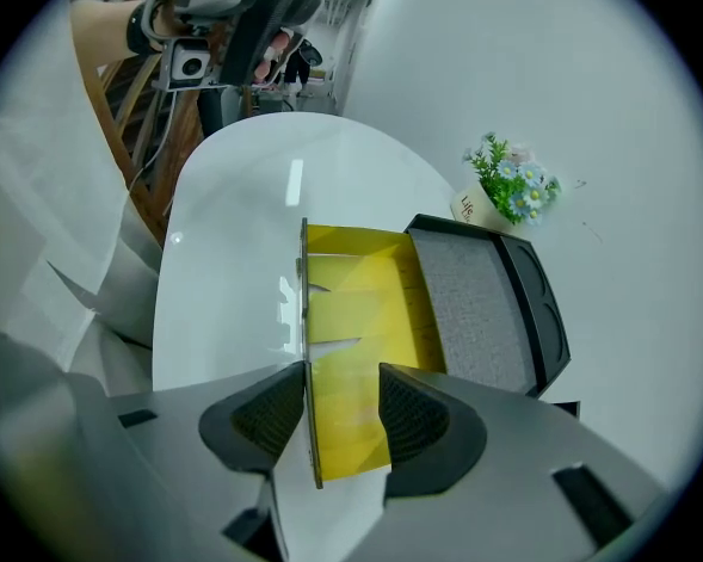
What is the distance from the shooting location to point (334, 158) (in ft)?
1.001

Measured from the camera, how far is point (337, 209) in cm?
24.6

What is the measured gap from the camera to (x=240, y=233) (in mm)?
192

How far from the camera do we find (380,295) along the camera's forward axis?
16.0cm

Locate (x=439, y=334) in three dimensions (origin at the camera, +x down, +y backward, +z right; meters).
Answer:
(0.044, -0.138, 0.072)

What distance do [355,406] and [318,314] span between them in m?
0.095

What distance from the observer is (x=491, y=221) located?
25.9cm

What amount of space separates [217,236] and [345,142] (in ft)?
1.114

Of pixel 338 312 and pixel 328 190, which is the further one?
pixel 328 190

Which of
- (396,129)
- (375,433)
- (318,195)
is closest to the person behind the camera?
(375,433)

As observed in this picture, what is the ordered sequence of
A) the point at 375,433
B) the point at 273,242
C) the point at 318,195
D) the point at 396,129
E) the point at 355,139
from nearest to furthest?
the point at 375,433
the point at 273,242
the point at 318,195
the point at 355,139
the point at 396,129

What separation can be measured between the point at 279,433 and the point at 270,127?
1.678ft

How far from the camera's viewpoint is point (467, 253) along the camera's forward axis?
0.191 metres

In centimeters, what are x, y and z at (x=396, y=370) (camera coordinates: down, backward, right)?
(4.8, -9.0, 2.4)

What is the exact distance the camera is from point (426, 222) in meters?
0.177

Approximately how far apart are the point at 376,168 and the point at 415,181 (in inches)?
3.53

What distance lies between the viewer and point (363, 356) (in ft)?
0.476

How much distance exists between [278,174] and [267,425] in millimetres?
308

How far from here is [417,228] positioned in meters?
0.182

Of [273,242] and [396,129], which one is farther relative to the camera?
[396,129]

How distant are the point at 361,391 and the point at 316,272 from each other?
4.73 inches

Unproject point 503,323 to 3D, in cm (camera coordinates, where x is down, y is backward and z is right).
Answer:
(4.7, -16.3, 16.5)
